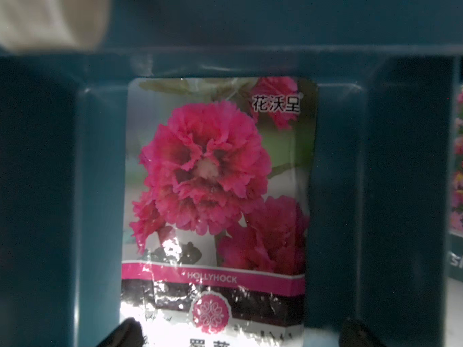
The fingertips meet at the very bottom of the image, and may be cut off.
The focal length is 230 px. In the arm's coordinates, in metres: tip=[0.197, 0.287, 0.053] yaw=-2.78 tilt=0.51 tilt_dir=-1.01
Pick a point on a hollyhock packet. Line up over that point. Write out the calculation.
Hollyhock packet: at (214, 196)
Where the gripper would land: (243, 296)
Error right in the image ≈ -0.016 m
Error up in the image ≈ 0.054 m
Image right, in the arm's axes = (cos(yaw), sin(yaw)) = (cos(-2.78), sin(-2.78)) = (-0.935, -0.354)
Image up, in the arm's axes = (-sin(yaw), cos(yaw)) = (0.354, -0.935)
Move = error right × image right + error up × image up = -0.016 × (-0.935, -0.354) + 0.054 × (0.354, -0.935) = (0.034, -0.045) m
Goal = tip + move = (0.197, 0.287) + (0.034, -0.045) = (0.231, 0.242) m
Distance to move = √(0.034² + (-0.045)²) = 0.056 m
Lined up before moving (within 0.02 m)? 0.056 ≥ 0.02, so no
